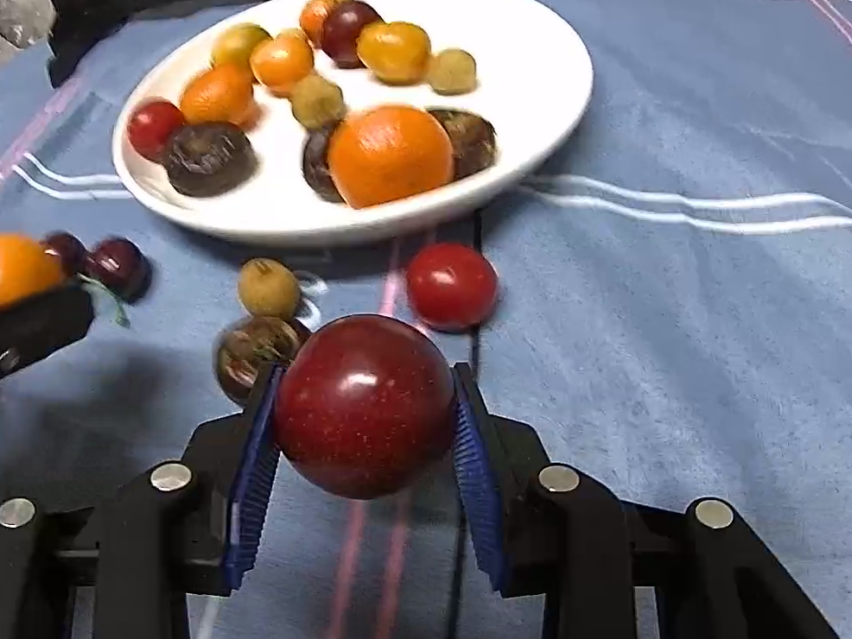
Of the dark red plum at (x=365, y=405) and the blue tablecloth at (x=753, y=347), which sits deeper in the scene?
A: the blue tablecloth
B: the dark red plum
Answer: A
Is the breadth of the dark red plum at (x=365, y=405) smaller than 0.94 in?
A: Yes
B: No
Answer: B
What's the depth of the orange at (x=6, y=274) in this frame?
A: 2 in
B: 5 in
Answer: B
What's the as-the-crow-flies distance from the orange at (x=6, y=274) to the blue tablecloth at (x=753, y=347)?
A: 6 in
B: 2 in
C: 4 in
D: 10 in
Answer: D
